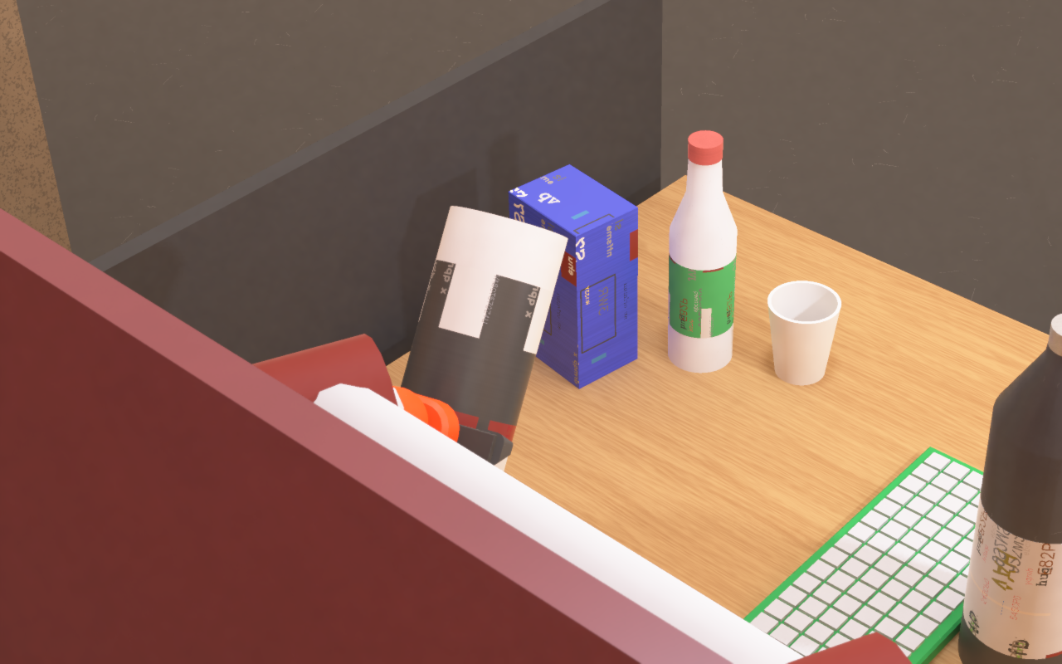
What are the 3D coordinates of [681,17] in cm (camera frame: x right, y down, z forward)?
(29.5, -61.8, 362.3)

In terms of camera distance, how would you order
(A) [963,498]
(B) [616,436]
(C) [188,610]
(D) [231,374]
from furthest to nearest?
(B) [616,436] > (A) [963,498] > (C) [188,610] > (D) [231,374]

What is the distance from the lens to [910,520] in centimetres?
150.7

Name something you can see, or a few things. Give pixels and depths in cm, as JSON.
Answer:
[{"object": "box", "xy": [587, 273], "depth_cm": 161.7}, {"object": "cup", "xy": [802, 329], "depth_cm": 163.1}]

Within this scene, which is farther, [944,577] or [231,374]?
[944,577]

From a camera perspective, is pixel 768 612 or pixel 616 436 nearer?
pixel 768 612

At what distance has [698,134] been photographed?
159.2 centimetres

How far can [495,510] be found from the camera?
952 millimetres

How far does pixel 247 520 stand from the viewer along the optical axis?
77.1 cm

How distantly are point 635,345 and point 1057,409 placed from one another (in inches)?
21.28

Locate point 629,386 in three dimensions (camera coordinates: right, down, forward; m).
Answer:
(0.090, 0.050, 1.687)

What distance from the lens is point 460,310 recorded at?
129.1 cm

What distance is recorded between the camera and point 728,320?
1.68 meters

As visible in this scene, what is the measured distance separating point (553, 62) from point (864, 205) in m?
1.37

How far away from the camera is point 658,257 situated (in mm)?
1851

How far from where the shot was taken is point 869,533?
149.6 centimetres

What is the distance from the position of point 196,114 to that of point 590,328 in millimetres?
1889

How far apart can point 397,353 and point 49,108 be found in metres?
1.84
